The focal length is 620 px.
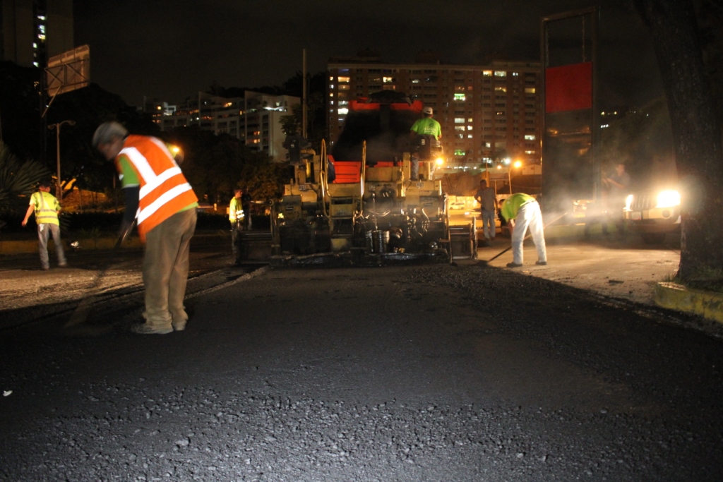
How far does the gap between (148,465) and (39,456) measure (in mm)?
552

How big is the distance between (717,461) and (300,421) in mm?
2016

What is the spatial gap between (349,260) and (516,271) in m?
2.87

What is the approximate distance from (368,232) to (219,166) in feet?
178

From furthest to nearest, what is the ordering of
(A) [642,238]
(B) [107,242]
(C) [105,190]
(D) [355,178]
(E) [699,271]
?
(C) [105,190], (B) [107,242], (A) [642,238], (D) [355,178], (E) [699,271]

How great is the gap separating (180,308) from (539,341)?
312 centimetres

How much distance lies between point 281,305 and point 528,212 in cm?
546

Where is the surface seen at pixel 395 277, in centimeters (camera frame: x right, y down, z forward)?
(49, 54, 919)

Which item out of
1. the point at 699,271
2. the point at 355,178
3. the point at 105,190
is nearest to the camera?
the point at 699,271

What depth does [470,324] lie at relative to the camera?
5680 millimetres

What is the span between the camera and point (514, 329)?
545 centimetres

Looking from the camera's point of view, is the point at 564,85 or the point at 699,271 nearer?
the point at 699,271

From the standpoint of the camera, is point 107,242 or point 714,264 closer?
point 714,264

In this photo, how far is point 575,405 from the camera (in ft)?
11.7

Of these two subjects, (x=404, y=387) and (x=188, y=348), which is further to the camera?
(x=188, y=348)

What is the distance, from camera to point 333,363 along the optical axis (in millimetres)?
4395

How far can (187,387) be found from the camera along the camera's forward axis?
12.7ft

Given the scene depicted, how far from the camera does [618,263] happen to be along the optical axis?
1039 centimetres

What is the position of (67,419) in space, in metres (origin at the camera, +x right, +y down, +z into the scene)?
(-1.59, 0.97, 3.37)

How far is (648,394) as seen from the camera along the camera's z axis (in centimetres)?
374

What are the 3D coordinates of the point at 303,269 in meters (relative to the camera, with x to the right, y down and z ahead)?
(-1.01, 0.49, 10.91)

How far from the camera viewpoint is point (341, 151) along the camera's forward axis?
509 inches

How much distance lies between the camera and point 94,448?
9.86 feet
